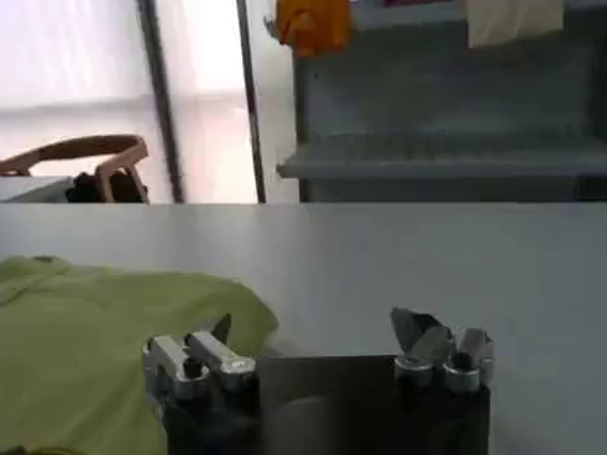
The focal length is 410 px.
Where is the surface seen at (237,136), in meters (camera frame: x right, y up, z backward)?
(-0.283, 0.391, -1.778)

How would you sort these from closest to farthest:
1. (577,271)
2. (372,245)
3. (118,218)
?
(577,271), (372,245), (118,218)

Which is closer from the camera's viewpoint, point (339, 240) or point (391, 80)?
point (339, 240)

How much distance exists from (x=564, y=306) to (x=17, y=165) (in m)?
1.99

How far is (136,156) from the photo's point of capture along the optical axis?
1.64 m

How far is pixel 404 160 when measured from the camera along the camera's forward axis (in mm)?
1093

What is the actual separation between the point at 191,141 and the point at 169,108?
0.17 m

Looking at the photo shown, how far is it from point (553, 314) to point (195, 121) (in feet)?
5.69

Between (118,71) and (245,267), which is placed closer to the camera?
(245,267)

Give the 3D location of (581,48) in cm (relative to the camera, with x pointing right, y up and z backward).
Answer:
(81.1, 52.0, -119.1)

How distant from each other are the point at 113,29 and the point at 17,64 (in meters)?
0.57

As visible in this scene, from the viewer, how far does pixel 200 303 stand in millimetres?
257

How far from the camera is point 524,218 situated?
0.48 metres

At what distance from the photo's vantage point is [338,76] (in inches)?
54.31

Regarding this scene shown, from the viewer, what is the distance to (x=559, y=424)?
0.21 meters

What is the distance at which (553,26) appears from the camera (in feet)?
2.91

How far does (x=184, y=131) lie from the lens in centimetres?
184.1

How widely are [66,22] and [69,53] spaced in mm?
126

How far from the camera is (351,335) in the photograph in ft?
0.95

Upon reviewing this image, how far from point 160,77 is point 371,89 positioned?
95.8 cm

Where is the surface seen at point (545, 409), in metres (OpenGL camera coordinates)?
(0.131, -0.098, -0.217)

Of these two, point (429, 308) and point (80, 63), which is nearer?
point (429, 308)

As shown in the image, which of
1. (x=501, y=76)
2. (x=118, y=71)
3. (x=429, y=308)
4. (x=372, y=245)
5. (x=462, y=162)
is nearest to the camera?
(x=429, y=308)
